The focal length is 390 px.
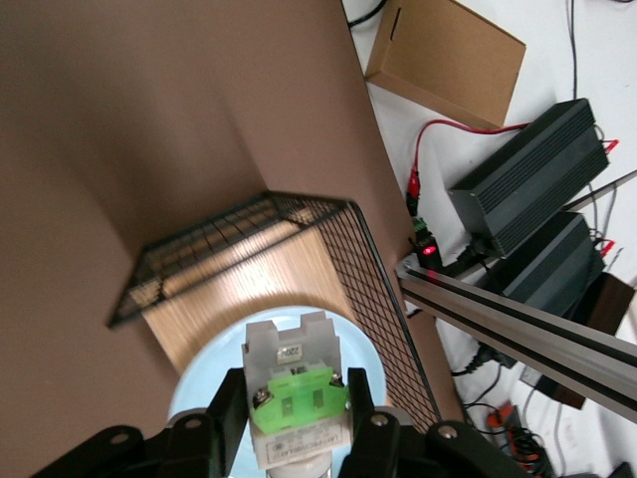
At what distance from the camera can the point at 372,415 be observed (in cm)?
11.7

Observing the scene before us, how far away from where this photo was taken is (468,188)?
0.53 metres

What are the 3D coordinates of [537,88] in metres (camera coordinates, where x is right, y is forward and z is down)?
(0.332, 0.587, -0.238)

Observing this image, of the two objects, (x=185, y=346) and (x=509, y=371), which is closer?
(x=185, y=346)

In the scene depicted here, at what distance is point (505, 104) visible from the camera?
53.0 cm

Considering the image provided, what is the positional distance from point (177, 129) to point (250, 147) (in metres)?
0.08

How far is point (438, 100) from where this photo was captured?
1.637ft

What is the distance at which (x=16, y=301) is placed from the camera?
397 millimetres

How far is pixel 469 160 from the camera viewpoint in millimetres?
569

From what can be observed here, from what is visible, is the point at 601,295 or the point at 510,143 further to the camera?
the point at 601,295

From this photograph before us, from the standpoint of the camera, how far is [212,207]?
17.70 inches

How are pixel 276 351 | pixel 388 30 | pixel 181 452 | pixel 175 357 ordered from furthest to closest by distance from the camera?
pixel 388 30 → pixel 175 357 → pixel 276 351 → pixel 181 452

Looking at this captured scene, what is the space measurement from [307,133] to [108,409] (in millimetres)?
401

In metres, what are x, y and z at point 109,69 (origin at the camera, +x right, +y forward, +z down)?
(-0.218, 0.394, -0.179)

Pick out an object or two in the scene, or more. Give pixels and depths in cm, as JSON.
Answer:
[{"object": "tray", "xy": [249, 290], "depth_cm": 31.8}, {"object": "pale-blue plate", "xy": [201, 380], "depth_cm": 29.8}]

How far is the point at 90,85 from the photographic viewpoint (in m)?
0.39

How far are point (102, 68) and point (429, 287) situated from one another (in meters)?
0.44

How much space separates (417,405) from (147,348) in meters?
0.34
